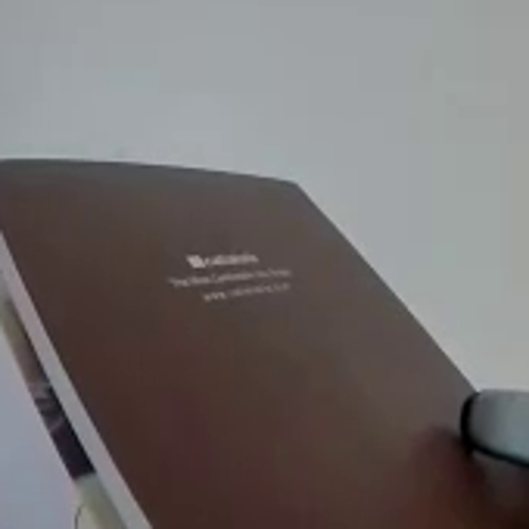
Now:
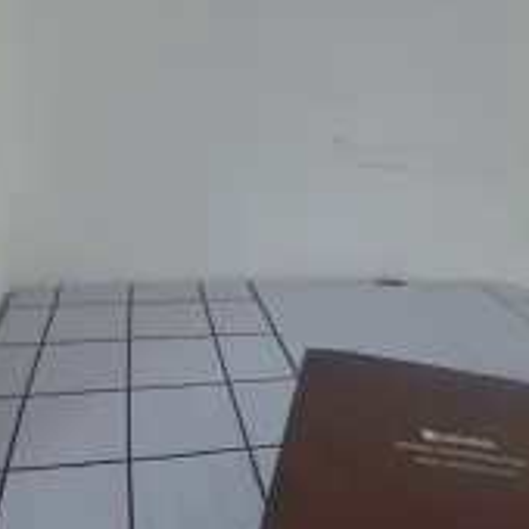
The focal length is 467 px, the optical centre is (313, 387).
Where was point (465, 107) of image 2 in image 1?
[288, 158]
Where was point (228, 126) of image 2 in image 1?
out of view
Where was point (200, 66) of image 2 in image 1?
out of view
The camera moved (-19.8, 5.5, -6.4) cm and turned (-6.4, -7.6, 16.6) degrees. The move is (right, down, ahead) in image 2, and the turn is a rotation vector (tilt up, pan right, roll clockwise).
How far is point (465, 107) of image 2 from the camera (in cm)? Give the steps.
Same point in image 1: (288, 158)
Lens distortion: too large to triangulate
Depth ≈ 44.5 cm
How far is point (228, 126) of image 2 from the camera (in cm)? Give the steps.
Same point in image 1: out of view, so can't triangulate
Depth ≈ 38.7 cm
